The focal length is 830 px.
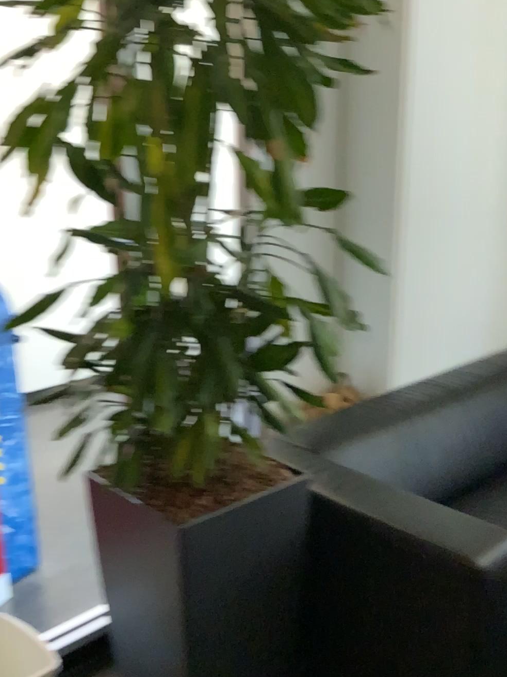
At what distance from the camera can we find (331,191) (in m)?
1.75

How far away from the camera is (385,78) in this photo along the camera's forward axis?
263 centimetres

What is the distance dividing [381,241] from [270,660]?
1395mm

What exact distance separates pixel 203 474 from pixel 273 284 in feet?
1.69

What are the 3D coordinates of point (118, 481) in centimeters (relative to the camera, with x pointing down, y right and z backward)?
(35, -32, -200)

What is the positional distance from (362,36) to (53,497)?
2.13 m

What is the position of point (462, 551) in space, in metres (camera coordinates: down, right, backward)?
(0.48, 0.47, -1.83)

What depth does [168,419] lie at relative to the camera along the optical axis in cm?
173

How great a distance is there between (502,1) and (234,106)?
1.77m

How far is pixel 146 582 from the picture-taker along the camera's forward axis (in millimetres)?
1954

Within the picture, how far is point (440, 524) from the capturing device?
6.36 feet

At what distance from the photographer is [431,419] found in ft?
8.57

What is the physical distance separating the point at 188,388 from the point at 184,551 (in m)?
0.38

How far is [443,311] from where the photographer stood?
9.70ft

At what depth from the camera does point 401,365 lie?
287 cm

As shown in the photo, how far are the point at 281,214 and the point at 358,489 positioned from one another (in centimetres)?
79

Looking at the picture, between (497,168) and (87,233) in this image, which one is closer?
(87,233)

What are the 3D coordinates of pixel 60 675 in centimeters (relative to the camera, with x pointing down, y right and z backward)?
(98, -56, -240)

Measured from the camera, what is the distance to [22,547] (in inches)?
108
